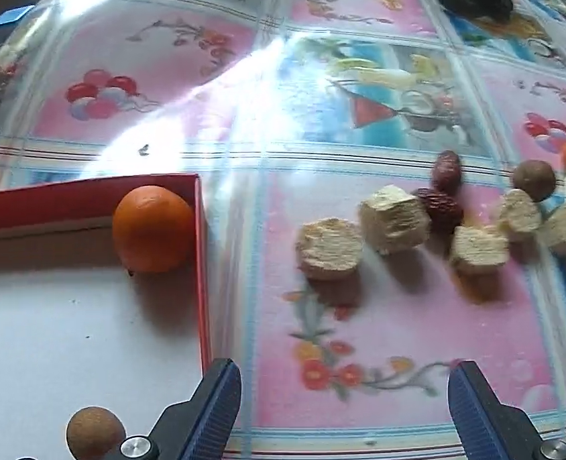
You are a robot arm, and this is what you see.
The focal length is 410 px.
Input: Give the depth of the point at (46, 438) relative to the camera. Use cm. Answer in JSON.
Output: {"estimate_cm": 12.5}
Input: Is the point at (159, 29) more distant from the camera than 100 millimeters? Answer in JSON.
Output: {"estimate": true}
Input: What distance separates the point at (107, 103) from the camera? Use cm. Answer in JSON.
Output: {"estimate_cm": 23.4}
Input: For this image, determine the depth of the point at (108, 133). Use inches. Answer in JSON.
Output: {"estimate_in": 8.9}
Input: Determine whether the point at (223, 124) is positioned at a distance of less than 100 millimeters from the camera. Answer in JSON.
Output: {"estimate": false}
